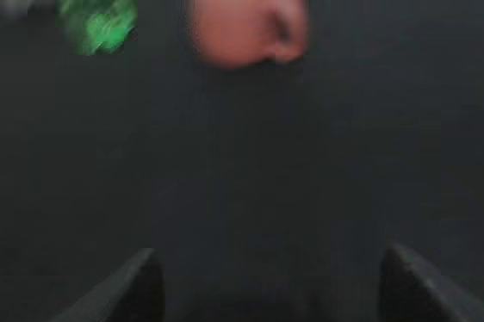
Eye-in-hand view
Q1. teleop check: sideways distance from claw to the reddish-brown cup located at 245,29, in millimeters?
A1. left 15 mm

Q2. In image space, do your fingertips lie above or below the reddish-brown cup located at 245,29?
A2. below

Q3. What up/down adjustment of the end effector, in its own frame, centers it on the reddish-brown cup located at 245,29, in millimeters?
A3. up 53 mm

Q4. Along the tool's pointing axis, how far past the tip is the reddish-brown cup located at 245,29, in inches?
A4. 8.7 in

